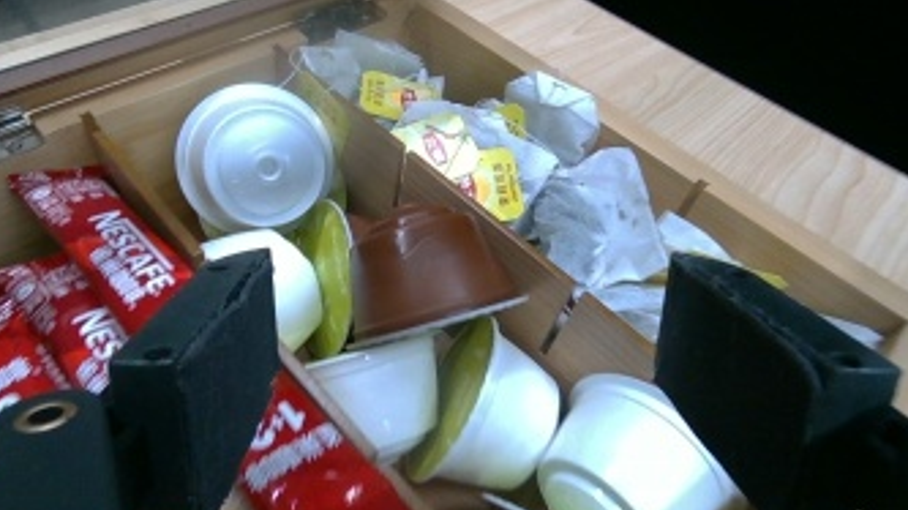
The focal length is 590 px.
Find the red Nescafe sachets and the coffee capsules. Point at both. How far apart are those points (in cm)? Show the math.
Red Nescafe sachets: pixel (88, 268), depth ≈ 14.8 cm
Coffee capsules: pixel (486, 407), depth ≈ 15.5 cm
Difference across the image ≈ 10.7 cm
Depth difference = 15.5 − 14.8 = 0.7 cm
Straight-line distance = √(difference across the image² + depth difference²) = √(10.7² + 0.7²) = 10.7 cm
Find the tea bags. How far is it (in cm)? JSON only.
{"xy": [513, 162], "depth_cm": 20.8}
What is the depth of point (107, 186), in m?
0.180
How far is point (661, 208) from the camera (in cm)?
20.3
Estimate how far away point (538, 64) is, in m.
0.227
